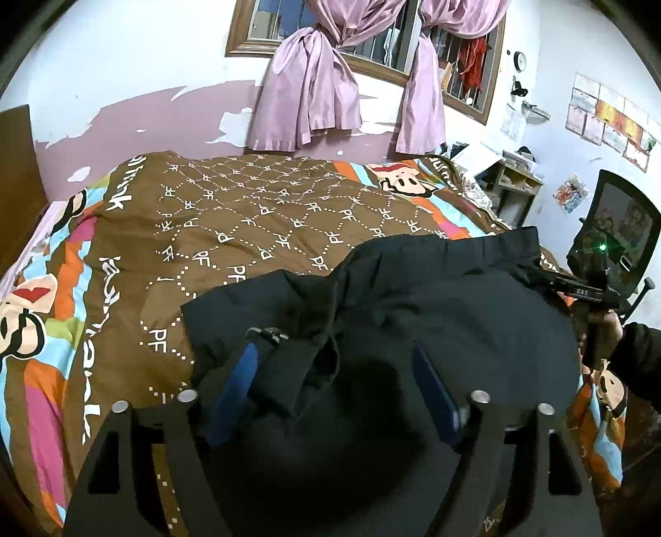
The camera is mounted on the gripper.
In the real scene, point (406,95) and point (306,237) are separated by 111.1 centimeters, point to point.
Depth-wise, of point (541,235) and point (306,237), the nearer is point (306,237).
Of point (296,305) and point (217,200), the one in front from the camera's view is point (296,305).
